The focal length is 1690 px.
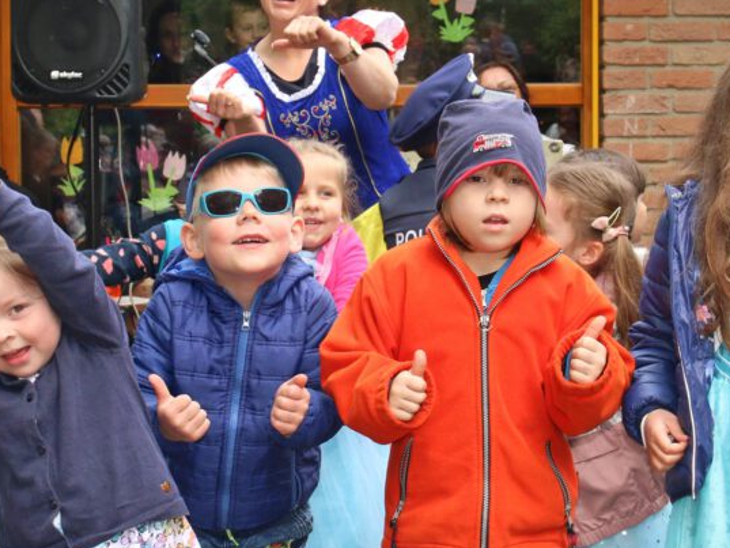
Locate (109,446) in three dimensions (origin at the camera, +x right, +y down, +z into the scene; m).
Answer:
(-0.57, 0.39, 3.80)

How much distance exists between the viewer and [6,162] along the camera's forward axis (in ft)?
28.8

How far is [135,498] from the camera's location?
3768 millimetres

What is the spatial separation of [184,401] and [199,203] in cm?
56

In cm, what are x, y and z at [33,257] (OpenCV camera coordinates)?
(-71, -3, 363)

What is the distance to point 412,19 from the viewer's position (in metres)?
8.87

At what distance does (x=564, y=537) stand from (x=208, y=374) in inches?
37.2

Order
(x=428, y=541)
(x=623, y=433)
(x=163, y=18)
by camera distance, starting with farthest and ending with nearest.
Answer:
1. (x=163, y=18)
2. (x=623, y=433)
3. (x=428, y=541)

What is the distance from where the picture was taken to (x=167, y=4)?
8.74 metres

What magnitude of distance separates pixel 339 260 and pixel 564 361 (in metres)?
1.34

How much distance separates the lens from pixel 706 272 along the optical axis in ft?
12.3

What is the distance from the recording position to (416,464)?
3.76 meters

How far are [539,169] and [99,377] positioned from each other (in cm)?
110

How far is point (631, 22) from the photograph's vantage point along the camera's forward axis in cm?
864

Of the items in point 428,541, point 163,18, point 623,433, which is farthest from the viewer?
point 163,18

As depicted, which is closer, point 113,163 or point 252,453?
point 252,453

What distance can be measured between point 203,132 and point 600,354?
5.51 metres

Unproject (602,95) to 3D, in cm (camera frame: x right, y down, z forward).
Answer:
(122, -91, 867)

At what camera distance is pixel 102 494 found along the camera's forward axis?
3753 millimetres

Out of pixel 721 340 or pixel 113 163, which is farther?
pixel 113 163

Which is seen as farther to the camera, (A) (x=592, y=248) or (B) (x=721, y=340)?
(A) (x=592, y=248)

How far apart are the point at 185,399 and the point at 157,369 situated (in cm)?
29

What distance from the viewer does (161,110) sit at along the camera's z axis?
29.1 feet
